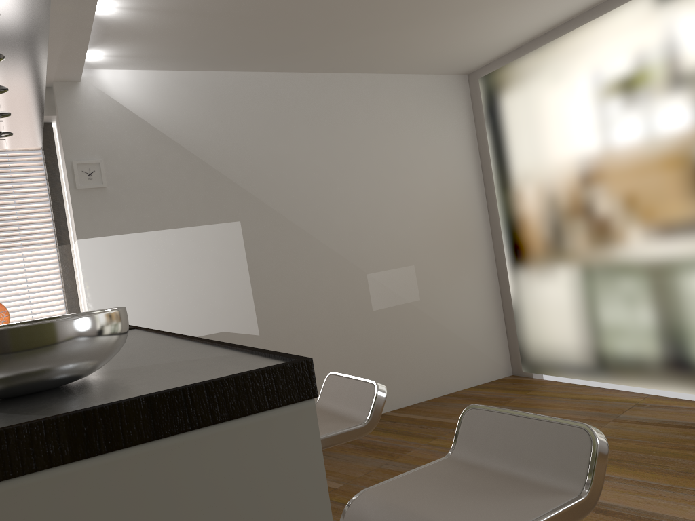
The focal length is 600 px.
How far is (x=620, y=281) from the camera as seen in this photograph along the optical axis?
4.31m

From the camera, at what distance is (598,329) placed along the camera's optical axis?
4.53 meters

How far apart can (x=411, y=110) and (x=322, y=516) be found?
4.67m

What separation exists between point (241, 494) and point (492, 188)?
4.92 m

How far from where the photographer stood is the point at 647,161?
401cm

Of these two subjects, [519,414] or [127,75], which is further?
[127,75]

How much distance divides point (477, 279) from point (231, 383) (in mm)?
4771

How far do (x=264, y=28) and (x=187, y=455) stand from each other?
3.46 meters

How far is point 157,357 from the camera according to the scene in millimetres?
1116

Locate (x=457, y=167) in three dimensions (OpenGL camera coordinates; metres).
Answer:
(0.98, 0.82, -5.33)

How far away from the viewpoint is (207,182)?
168 inches

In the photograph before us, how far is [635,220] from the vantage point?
4136 millimetres

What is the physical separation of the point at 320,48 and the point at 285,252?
1479mm

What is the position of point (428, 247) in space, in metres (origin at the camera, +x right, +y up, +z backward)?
(0.69, 0.11, -5.12)

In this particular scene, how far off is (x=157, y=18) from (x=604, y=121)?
303 centimetres

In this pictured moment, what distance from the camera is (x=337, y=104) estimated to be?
4810 mm

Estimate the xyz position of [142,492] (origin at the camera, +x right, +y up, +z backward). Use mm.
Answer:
(-238, -270, -699)

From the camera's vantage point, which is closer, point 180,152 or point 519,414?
point 519,414

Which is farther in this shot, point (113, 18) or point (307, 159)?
point (307, 159)

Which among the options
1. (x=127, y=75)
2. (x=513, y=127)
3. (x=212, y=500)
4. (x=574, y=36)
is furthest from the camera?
(x=513, y=127)

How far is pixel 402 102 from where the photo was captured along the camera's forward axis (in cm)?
510

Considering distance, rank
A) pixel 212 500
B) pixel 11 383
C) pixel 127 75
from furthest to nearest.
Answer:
1. pixel 127 75
2. pixel 11 383
3. pixel 212 500

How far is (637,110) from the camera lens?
402cm
